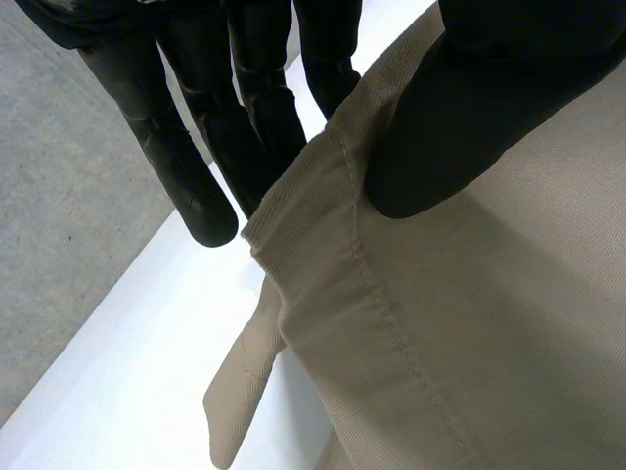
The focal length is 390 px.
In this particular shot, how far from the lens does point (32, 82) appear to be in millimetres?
554

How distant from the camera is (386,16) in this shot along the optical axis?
1.848 feet

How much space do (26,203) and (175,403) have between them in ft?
1.46

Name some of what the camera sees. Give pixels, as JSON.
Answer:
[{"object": "hem", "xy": [323, 225]}]

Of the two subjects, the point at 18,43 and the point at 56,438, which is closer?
the point at 56,438

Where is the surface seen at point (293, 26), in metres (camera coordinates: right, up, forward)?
(-0.041, 0.434, 0.783)

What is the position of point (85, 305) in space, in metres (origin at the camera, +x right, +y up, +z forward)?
(-0.377, -0.110, 0.630)

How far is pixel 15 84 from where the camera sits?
1.784 feet

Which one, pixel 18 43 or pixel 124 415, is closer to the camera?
pixel 124 415

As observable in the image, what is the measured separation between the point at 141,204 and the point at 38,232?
15.4cm

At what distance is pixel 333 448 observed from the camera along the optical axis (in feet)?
0.65

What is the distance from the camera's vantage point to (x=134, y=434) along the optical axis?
1.068ft

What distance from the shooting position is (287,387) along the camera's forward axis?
0.24m

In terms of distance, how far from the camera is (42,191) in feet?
1.89

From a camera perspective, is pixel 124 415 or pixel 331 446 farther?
pixel 124 415

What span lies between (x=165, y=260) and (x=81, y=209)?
186 millimetres

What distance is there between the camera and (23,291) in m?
0.58

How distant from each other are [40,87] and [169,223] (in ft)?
0.88
